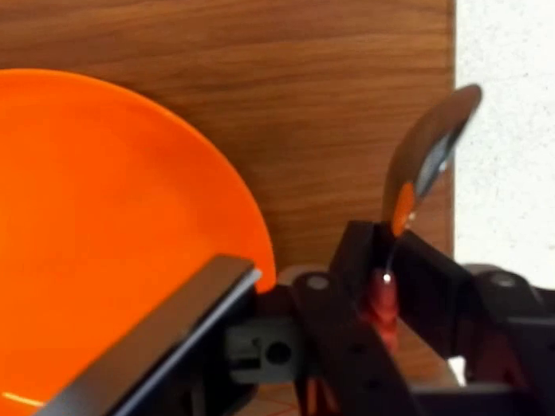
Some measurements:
- From this vantage point, how far off is pixel (277, 238)? Give it in m.
= 0.265
- Straight-line distance, pixel (190, 236) to pixel (415, 223)? Give it in m.
= 0.102
- Is the plate seen at (48, 245) in excess of 0.1 meters from the lens?
= yes
- Please tell me the depth of the spoon seen at (429, 146) as seen from the camera. Give it in m.
= 0.151
- What distance is pixel (229, 217) from the camera at? Give it in m.
= 0.251
- For pixel (502, 305) and pixel (444, 402), whose distance to the camera is larger?
= pixel (502, 305)
